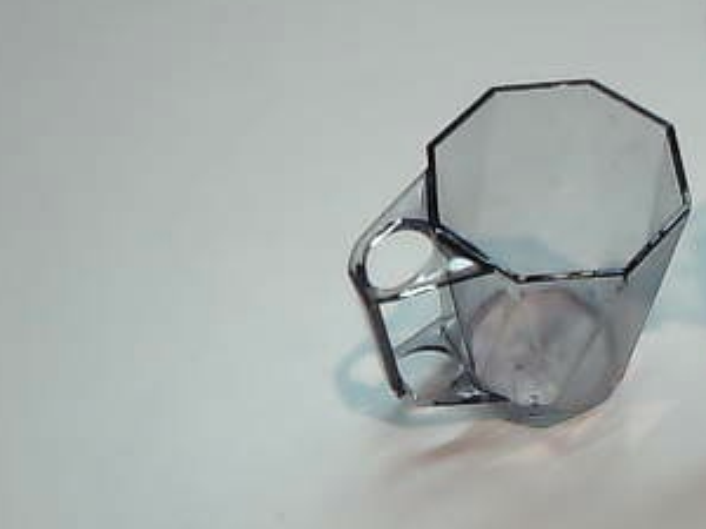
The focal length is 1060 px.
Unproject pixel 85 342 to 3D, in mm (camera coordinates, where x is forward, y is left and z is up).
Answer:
(428, 105, -31)

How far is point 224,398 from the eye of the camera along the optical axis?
1.335 ft

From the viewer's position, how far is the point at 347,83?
1.626 ft

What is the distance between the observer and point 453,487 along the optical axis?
0.38 metres

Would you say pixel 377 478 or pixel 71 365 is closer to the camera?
pixel 377 478

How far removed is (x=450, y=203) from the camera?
1.139 feet

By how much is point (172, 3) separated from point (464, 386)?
0.26m

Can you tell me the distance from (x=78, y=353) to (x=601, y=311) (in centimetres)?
21.2

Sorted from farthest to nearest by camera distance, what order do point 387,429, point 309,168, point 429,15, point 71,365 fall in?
point 429,15, point 309,168, point 71,365, point 387,429

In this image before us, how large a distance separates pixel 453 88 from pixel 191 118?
118 millimetres

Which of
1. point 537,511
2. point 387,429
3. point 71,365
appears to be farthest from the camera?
point 71,365

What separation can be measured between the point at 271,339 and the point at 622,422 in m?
0.14

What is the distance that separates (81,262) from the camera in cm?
45.1

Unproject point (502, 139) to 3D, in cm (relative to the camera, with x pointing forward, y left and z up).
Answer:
(35.3, -4.9, 4.1)

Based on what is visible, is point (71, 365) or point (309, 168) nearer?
point (71, 365)

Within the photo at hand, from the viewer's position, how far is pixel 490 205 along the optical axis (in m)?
0.38

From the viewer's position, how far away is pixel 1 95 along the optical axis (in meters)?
0.51

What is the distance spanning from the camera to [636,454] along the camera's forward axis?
376mm

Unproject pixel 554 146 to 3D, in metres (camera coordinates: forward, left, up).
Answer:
(0.359, -0.068, 0.039)

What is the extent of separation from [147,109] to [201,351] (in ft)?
0.44

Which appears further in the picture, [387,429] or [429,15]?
[429,15]

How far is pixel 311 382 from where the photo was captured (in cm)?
40.7

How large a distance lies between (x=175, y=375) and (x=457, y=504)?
0.399 feet
